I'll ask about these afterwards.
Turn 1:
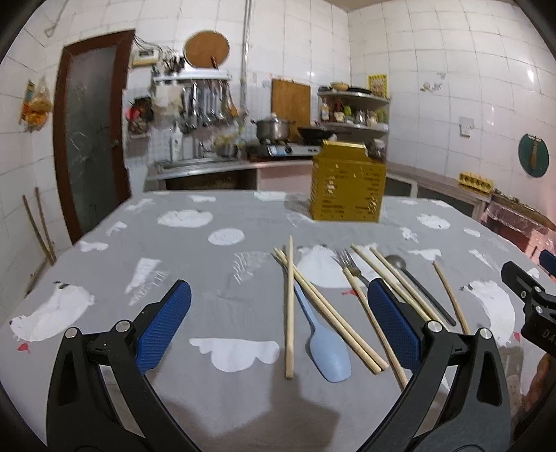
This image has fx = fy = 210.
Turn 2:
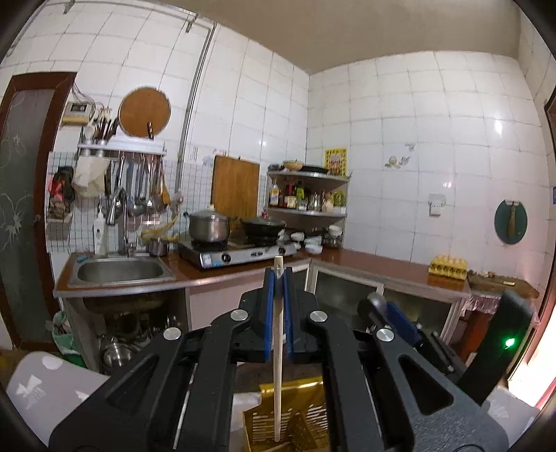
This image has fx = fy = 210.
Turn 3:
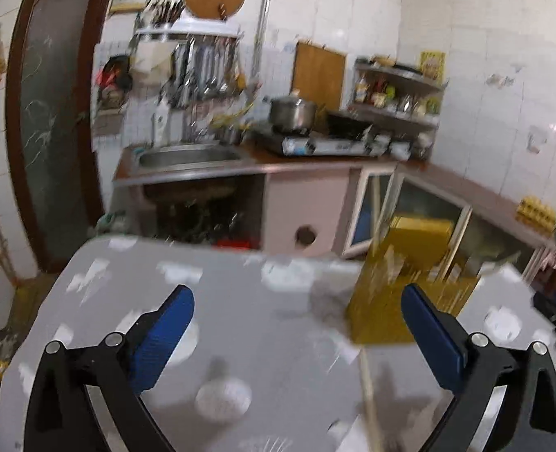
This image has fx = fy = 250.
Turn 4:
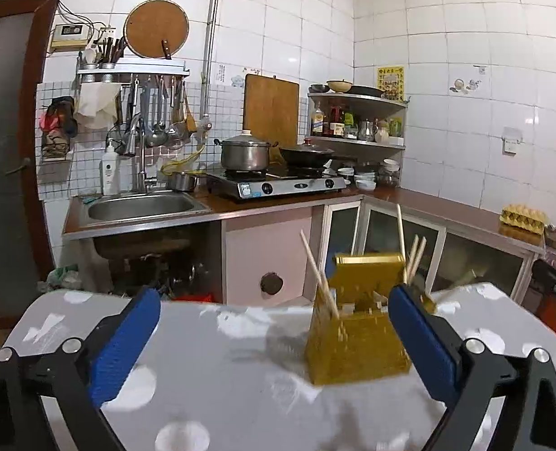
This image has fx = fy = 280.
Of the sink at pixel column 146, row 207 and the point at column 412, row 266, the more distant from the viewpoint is the sink at pixel column 146, row 207.
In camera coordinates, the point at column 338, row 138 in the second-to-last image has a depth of 58.3 inches.
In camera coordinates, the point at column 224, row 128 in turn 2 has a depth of 60.5 inches.
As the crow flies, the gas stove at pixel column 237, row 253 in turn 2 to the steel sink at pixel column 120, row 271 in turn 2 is 24.9 inches.
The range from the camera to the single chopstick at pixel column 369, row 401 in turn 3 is 9.3 inches.
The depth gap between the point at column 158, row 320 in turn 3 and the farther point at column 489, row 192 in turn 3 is 46.0 inches.
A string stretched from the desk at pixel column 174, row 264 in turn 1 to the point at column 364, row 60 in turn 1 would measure 105.3 inches.
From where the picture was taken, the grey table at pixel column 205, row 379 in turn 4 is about 13.0 inches away.
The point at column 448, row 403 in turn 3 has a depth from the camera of 8.4 inches.
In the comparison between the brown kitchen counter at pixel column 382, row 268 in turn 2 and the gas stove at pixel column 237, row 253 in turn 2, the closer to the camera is the gas stove.
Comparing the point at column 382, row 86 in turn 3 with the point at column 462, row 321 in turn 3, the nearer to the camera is the point at column 462, row 321 in turn 3.
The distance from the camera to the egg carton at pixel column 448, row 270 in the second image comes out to 41.7 inches.
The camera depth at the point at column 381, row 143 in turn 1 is 73.7 inches.
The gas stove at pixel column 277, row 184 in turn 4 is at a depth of 51.0 inches.
